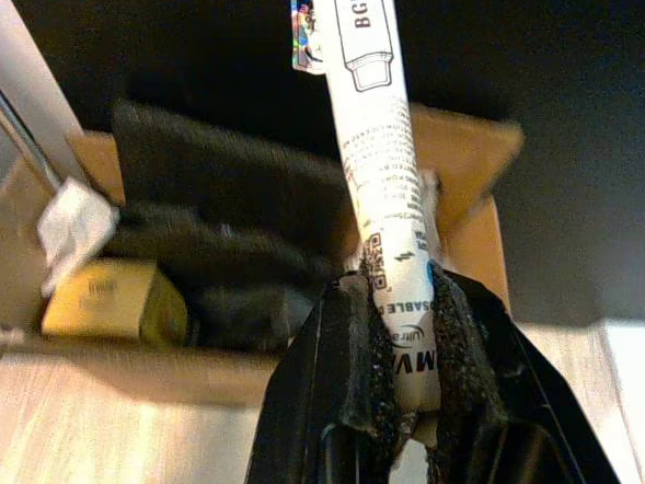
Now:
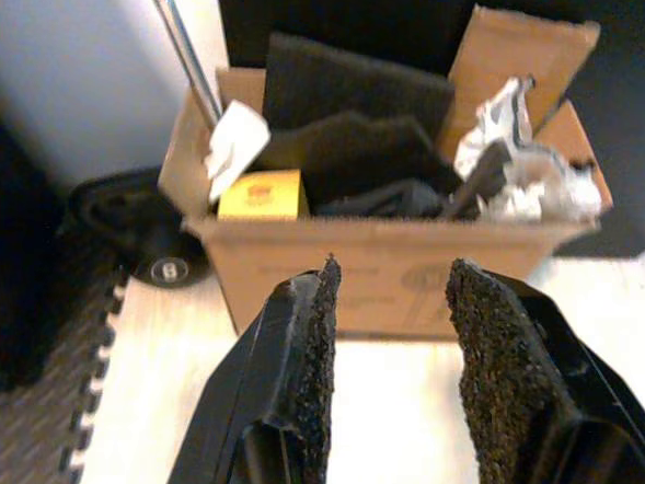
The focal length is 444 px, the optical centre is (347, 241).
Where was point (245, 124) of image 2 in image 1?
[83, 210]
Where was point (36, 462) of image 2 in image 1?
out of view
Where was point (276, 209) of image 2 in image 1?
[116, 315]
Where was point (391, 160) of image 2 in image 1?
[258, 267]
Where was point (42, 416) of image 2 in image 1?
out of view
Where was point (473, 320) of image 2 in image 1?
on the gripper
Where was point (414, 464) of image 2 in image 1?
out of view
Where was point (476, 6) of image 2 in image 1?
hidden
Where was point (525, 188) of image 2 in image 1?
hidden
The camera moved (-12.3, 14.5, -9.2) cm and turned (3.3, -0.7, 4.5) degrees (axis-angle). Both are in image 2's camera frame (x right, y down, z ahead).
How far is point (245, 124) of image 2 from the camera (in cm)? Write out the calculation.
In image 1: (83, 210)
Lens distortion: small
Corrected for the turn = (83, 210) rotated by (-3.3, 0.7, -4.5) degrees = (90, 256)
Disparity in x = 90 − 245 = -155 px
Pixels from centre = 90 − 347 = -257 px
Depth = (focal length × move right − pixels from centre × move ahead) ÷ disparity = (444 × (-12.3) − (-257) × (-9.2)) ÷ (-155) = (-5461.2 − 2364.4) ÷ (-155) = -7825.6 ÷ (-155) = 50.5 cm
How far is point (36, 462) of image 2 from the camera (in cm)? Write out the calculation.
In image 1: out of view, so can't triangulate
Estimated depth ≈ 64.0 cm
